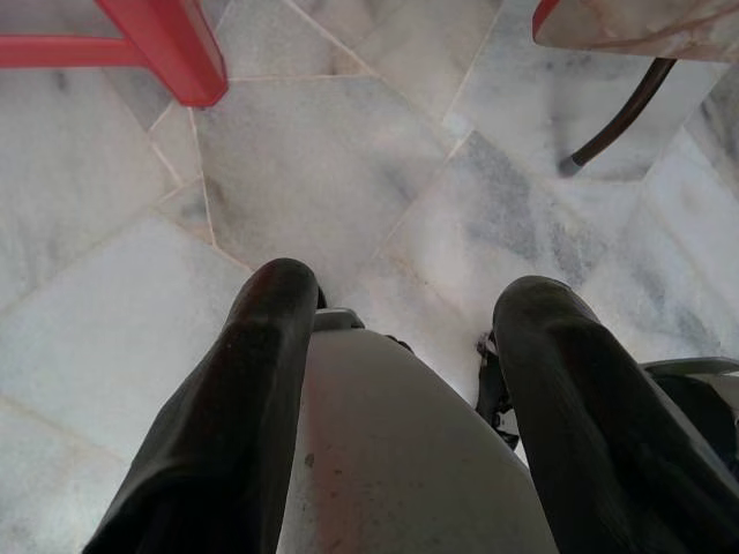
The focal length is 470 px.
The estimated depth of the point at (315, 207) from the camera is 62.4 cm.
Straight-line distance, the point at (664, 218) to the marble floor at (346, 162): 48.4 cm.
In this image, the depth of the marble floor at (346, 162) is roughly 62.9 cm.
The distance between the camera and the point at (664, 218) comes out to 70.6 cm.
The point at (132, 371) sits 59.2 cm from the camera.
